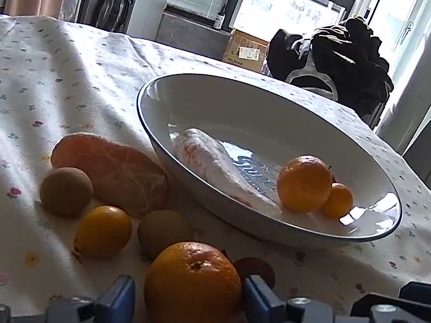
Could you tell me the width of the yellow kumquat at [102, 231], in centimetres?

roughly 2.6cm

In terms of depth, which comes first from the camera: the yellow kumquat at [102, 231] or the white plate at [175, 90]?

The yellow kumquat, I think.

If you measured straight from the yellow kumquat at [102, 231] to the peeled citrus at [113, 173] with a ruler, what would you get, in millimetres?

Around 50mm, point to point.

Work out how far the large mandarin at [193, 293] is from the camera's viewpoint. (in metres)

Depth: 0.135m.

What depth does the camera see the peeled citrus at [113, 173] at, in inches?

Maybe 8.4in.

